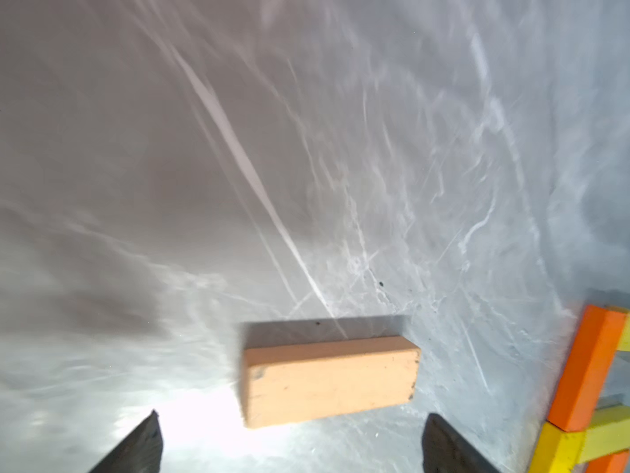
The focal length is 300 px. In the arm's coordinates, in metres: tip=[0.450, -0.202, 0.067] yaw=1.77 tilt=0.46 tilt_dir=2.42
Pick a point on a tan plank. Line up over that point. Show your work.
Tan plank: at (302, 382)
Going straight down, the gripper lands at: (267, 377)
Offset right in the image ≈ 0.016 m
Offset up in the image ≈ -0.005 m
Image right, in the arm's axes = (cos(yaw), sin(yaw)) = (cos(1.77), sin(1.77)) = (-0.198, 0.980)
Image up, in the arm's axes = (-sin(yaw), cos(yaw)) = (-0.980, -0.198)
Move = offset right * image right + offset up * image up = 0.016 * (-0.198, 0.980) + (-0.005) * (-0.980, -0.198) = (0.002, 0.017) m
Goal = tip + move = (0.450, -0.202) + (0.002, 0.017) = (0.452, -0.185) m
Distance to move = sqrt(0.002^2 + 0.017^2) = 0.017 m
Already lined up (within 0.02 m)? 0.017 < 0.02, so yes
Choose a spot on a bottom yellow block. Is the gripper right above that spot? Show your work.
Bottom yellow block: at (557, 449)
Going straight down, the gripper lands at: (267, 377)
Offset right in the image ≈ 0.224 m
Offset up in the image ≈ -0.105 m
Image right, in the arm's axes = (cos(yaw), sin(yaw)) = (cos(1.77), sin(1.77)) = (-0.198, 0.980)
Image up, in the arm's axes = (-sin(yaw), cos(yaw)) = (-0.980, -0.198)
Move = offset right * image right + offset up * image up = 0.224 * (-0.198, 0.980) + (-0.105) * (-0.980, -0.198) = (0.059, 0.240) m
Goal = tip + move = (0.450, -0.202) + (0.059, 0.240) = (0.509, 0.038) m
Distance to move = sqrt(0.059^2 + 0.240^2) = 0.247 m
Lined up (within 0.02 m)? 0.247 >= 0.02, so no
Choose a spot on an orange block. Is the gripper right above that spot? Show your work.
Orange block: at (593, 349)
Going straight down, the gripper lands at: (267, 377)
Offset right in the image ≈ 0.242 m
Offset up in the image ≈ -0.033 m, after correcting for the viewing angle (in raw pixels, the point is above the landing spot)
Image right, in the arm's axes = (cos(yaw), sin(yaw)) = (cos(1.77), sin(1.77)) = (-0.198, 0.980)
Image up, in the arm's axes = (-sin(yaw), cos(yaw)) = (-0.980, -0.198)
Move = offset right * image right + offset up * image up = 0.242 * (-0.198, 0.980) + (-0.033) * (-0.980, -0.198) = (-0.016, 0.244) m
Goal = tip + move = (0.450, -0.202) + (-0.016, 0.244) = (0.434, 0.042) m
Distance to move = sqrt((-0.016)^2 + 0.244^2) = 0.245 m
Lined up (within 0.02 m)? 0.245 >= 0.02, so no
